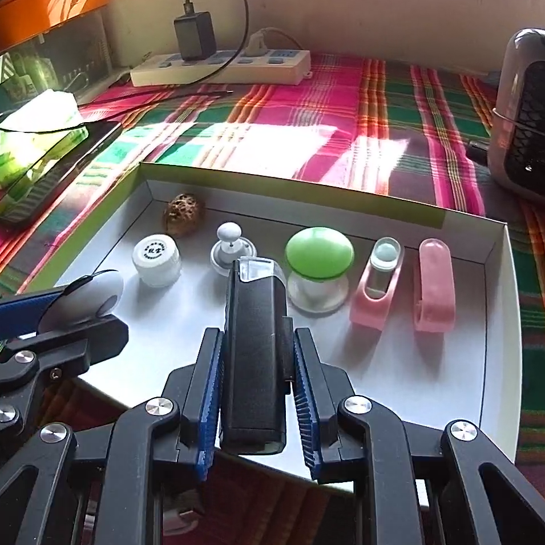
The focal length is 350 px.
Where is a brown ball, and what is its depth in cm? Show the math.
Pixel: (184, 214)
Edge pixels: (184, 194), (184, 235)
Apparent size = 235 - 194 = 41 px
Real size ≈ 2.6 cm
Depth = focal length · real size / apparent size = 350 · 2.6 / 41 = 22.2 cm
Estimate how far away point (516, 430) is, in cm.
9.1
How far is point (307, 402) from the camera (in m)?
0.082
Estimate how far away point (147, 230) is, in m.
0.236
